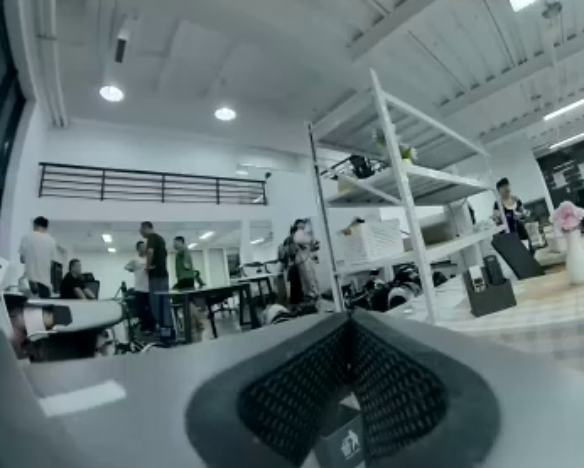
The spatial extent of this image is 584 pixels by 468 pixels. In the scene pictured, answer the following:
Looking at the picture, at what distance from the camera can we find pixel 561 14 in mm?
1070

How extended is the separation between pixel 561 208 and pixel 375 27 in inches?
78.91

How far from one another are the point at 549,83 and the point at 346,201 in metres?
4.064

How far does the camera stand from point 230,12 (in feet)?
4.455

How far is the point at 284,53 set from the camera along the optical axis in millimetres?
1781

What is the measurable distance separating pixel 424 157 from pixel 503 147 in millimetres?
3857

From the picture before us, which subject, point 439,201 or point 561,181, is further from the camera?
point 561,181

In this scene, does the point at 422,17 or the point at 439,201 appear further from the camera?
the point at 439,201

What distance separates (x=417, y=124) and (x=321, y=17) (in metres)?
1.197

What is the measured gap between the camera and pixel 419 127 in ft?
5.099

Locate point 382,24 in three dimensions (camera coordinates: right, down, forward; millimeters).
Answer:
(679, -1729, 1593)

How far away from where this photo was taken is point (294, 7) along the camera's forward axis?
1.508m

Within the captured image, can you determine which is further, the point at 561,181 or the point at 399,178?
the point at 561,181

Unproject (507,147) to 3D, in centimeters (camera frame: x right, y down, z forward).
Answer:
(454.9, -172.5, 402.4)

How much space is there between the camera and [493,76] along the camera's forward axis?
2.249 metres

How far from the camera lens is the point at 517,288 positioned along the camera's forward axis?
34.55 inches

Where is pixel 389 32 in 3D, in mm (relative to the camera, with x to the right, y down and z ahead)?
(716, -1604, 1556)

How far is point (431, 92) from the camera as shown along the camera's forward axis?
2666mm

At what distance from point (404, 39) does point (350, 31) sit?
55.9cm

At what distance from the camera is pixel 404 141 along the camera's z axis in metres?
1.766

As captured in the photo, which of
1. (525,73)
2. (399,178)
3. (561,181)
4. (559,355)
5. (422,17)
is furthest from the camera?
(561,181)

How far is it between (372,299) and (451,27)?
9.339 ft

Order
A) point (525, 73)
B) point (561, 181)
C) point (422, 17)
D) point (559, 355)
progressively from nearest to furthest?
point (559, 355), point (422, 17), point (525, 73), point (561, 181)
